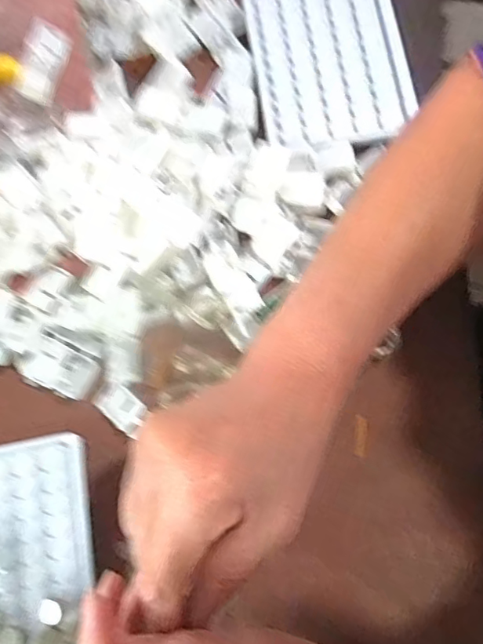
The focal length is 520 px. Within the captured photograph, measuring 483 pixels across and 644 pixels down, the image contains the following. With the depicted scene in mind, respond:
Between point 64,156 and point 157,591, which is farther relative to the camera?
point 64,156

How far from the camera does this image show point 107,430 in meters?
0.303

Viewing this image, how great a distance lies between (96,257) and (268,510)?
16.8 centimetres

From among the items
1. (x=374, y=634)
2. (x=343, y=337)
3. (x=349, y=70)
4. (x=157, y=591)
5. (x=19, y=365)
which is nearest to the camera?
(x=157, y=591)

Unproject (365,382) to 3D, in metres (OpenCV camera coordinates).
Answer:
(0.071, 0.035, 0.301)

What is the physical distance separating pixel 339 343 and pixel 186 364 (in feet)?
0.308

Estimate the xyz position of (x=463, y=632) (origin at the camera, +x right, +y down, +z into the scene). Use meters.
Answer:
(0.112, 0.158, 0.271)

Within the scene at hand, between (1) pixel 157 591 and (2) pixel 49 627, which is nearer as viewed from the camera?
(1) pixel 157 591

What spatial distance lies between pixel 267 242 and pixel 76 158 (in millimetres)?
124

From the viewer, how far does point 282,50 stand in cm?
35.0

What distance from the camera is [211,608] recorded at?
202 mm

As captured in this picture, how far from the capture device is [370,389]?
0.300m

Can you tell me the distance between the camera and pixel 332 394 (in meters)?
0.232

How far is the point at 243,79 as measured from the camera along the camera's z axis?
13.60 inches

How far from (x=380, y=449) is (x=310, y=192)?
157mm

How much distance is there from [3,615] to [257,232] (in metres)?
0.254

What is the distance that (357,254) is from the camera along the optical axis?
258mm

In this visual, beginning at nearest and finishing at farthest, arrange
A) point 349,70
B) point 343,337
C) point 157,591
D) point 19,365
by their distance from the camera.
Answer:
point 157,591
point 343,337
point 19,365
point 349,70

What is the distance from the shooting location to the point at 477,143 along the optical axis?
269 mm

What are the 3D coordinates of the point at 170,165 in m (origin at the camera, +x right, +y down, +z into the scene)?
(-0.044, -0.096, 0.314)

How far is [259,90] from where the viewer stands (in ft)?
1.129

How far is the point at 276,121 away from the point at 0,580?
318 mm

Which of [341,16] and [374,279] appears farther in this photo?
[341,16]
